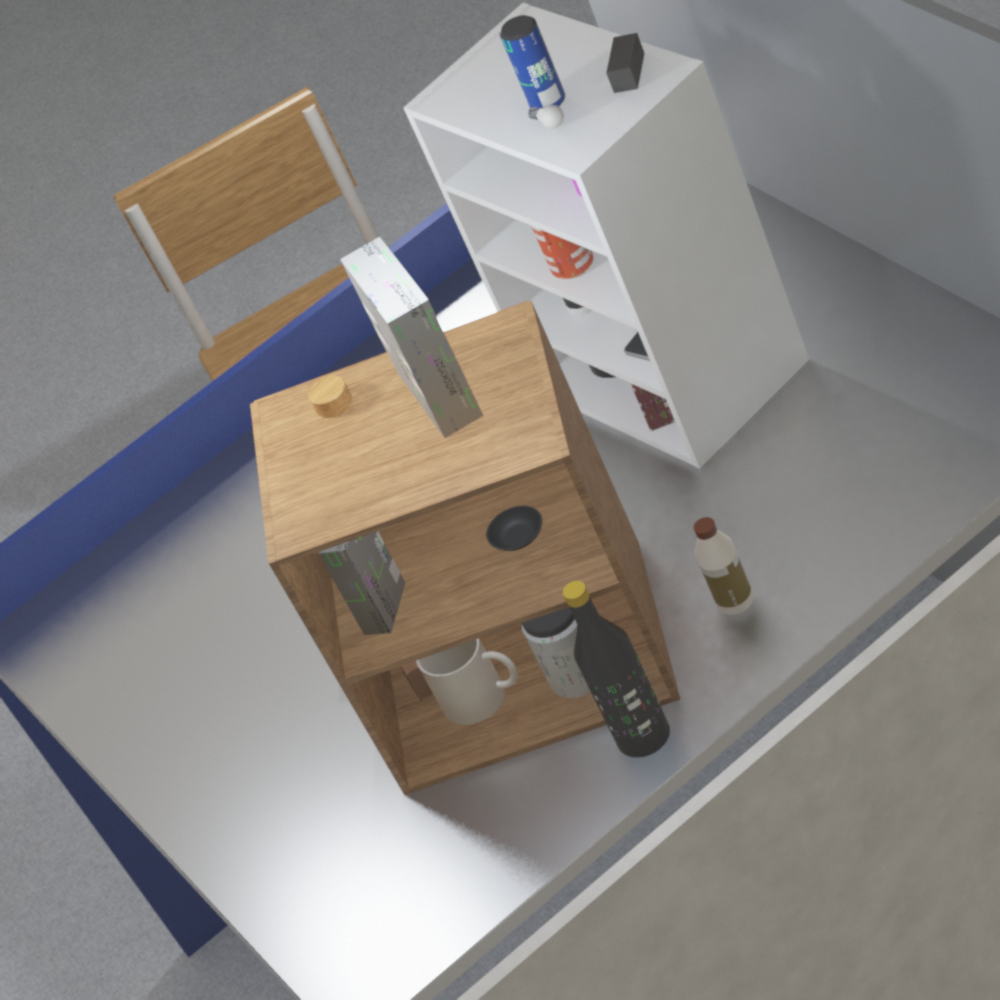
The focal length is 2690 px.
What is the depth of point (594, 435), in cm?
407.8
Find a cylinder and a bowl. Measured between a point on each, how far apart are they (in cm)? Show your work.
Cylinder: at (330, 396), depth ~ 352.3 cm
Bowl: at (514, 528), depth ~ 362.1 cm
Offset across the image ~ 29.7 cm
Depth offset = 362.1 - 352.3 = 9.8 cm
Total distance = sqrt(offset across the image**2 + depth offset**2) = sqrt(29.7**2 + 9.8**2) = 31.3 cm
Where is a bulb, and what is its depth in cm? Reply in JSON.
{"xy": [547, 115], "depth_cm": 364.4}
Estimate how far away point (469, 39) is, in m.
6.533
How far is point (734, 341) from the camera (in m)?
3.904
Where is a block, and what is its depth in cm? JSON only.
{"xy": [625, 63], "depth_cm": 365.0}
